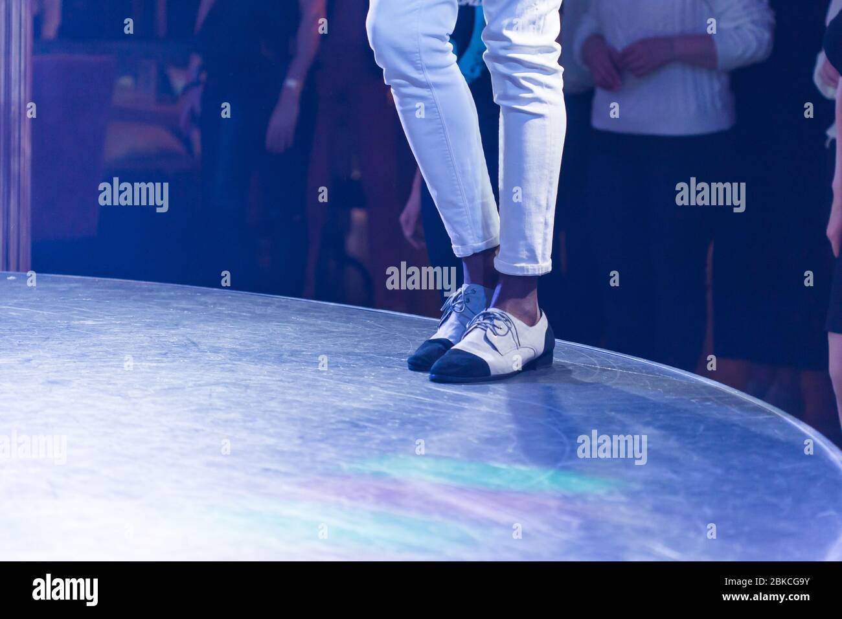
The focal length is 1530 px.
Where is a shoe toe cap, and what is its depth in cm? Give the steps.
Location: (460, 366)
Endpoints: (430, 369), (488, 366)
Size in the image = √((488 - 430)² + (369 - 366)²) = 58 px
Actual size ≈ 11.3 cm
Distance = focal length × actual size / size in the image = 1530 × 11.3 / 58 = 298.1 cm
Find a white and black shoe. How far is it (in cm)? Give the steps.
Location: (495, 349)
Endpoints: (429, 371), (552, 333)
Size in the image = √((552 - 429)² + (371 - 333)²) = 129 px
Actual size ≈ 25.5 cm
Distance = focal length × actual size / size in the image = 1530 × 25.5 / 129 = 302.4 cm
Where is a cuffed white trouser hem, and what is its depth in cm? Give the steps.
Location: (522, 268)
Endpoints: (494, 267), (552, 269)
Size in the image = √((552 - 494)² + (269 - 267)²) = 58 px
Actual size ≈ 11.6 cm
Distance = focal length × actual size / size in the image = 1530 × 11.6 / 58 = 306.0 cm
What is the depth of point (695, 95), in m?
4.04
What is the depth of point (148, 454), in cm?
245.7
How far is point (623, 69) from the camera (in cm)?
411.9
